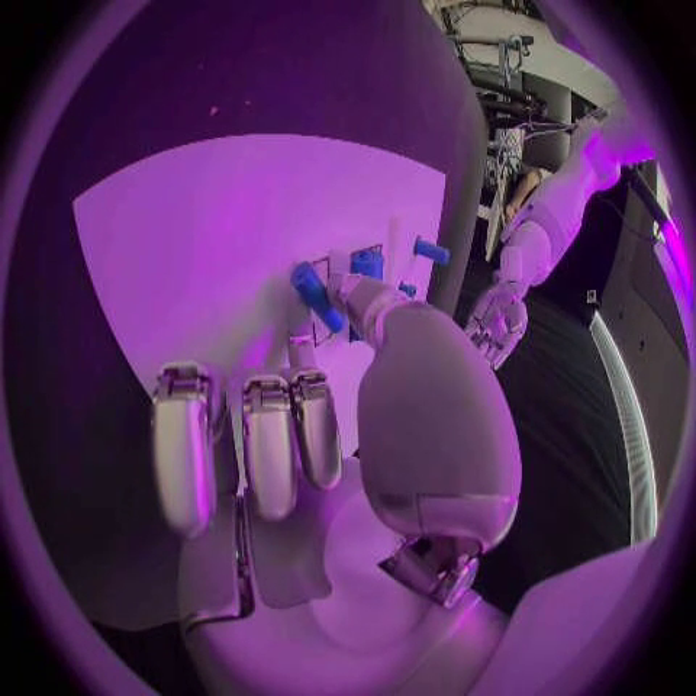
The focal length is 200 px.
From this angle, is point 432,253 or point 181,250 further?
point 432,253

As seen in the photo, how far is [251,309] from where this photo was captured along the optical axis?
0.11 meters

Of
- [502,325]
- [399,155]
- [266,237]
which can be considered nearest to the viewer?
[266,237]

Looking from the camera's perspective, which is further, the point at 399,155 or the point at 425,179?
the point at 425,179

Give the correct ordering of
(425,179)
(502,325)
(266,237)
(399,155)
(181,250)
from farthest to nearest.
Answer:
(502,325), (425,179), (399,155), (266,237), (181,250)

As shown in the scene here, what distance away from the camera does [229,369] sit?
0.12 metres

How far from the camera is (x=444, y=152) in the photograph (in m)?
0.22

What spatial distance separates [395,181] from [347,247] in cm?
8.4

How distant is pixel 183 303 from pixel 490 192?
173.8cm

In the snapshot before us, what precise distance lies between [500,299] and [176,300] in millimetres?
440

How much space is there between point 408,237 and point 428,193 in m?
0.07

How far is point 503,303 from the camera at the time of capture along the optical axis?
28.5 cm

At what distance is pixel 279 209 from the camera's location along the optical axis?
0.339 feet

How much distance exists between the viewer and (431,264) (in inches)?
12.22

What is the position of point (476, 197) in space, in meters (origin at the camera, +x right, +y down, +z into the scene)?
(0.398, -0.357, 0.443)

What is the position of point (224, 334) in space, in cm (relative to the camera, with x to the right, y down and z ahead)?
(-7.2, -0.6, 10.5)

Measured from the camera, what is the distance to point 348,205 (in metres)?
0.14

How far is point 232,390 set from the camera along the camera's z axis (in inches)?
4.81

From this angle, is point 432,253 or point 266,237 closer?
point 266,237

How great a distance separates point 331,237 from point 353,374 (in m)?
0.14

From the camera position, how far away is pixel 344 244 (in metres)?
0.15

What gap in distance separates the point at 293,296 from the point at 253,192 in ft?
0.21

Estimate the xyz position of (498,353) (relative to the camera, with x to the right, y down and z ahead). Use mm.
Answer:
(278, 10, 288)
